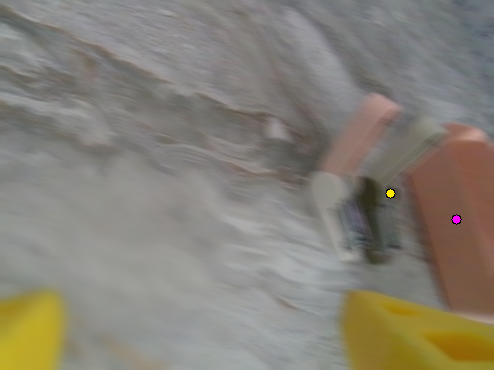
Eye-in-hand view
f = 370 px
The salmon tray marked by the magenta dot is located 31.5 centimeters from the end effector's fingertips.
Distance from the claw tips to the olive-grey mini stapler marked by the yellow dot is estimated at 23.4 centimeters.
